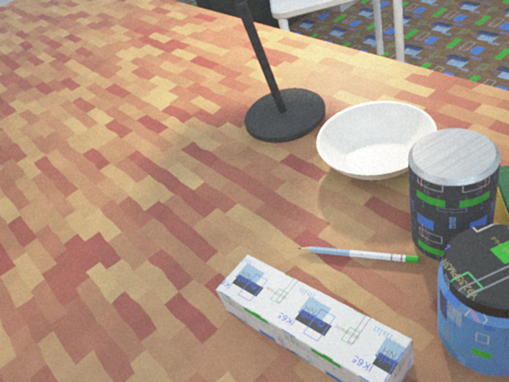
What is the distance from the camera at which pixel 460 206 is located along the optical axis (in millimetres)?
411

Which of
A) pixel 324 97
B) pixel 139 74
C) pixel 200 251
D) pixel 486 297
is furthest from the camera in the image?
pixel 139 74

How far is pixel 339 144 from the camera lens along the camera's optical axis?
0.617m

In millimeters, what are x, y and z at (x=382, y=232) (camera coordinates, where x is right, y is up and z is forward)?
(135, -44, 515)

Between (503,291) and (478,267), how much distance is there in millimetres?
24

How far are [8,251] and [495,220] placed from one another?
1.925 feet

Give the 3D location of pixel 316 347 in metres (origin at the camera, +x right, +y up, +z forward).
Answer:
(0.051, -0.127, 0.398)

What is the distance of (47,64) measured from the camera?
108.1 centimetres

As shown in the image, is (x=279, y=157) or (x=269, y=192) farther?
(x=279, y=157)

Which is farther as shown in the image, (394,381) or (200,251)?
(200,251)

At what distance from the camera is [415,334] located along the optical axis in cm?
42.6

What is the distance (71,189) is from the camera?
712 mm

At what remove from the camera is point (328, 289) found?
481 mm

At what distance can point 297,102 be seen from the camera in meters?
0.698

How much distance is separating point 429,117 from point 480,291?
0.953 ft

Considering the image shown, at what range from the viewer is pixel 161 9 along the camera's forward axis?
115.4 centimetres

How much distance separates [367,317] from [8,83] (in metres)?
0.958
